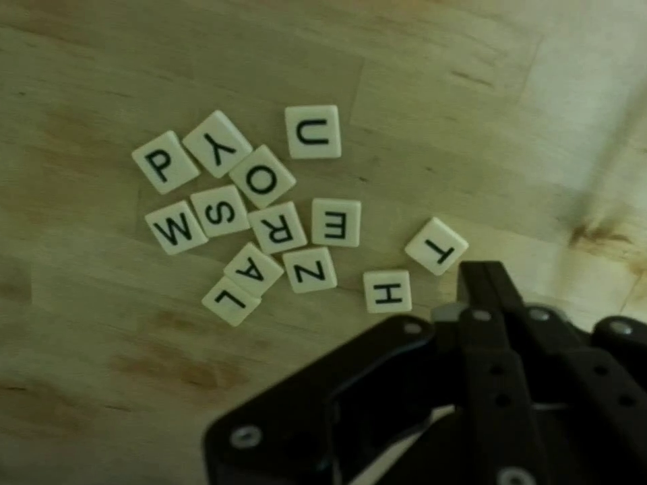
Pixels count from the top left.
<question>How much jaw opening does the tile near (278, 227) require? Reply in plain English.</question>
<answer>The physical width of the tile near (278, 227) comes out to 19 millimetres.</answer>
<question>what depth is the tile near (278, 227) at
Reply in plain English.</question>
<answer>Seen from the camera, the tile near (278, 227) lies at a depth of 193 millimetres.</answer>
